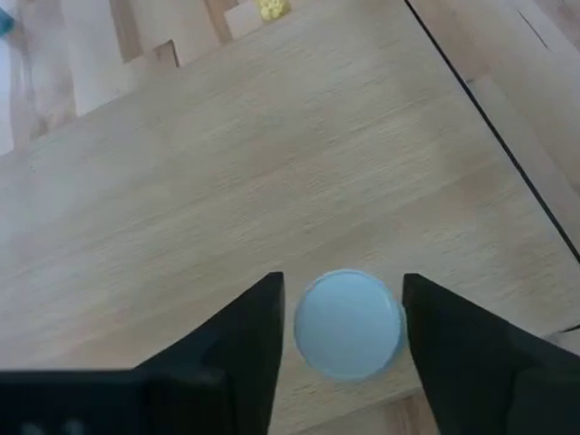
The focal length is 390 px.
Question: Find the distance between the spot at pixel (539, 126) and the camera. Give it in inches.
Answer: 7.9 inches

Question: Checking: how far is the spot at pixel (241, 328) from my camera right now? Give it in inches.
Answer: 2.8 inches

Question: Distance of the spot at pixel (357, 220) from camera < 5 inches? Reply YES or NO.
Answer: NO

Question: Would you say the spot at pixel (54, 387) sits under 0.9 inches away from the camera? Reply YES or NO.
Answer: NO

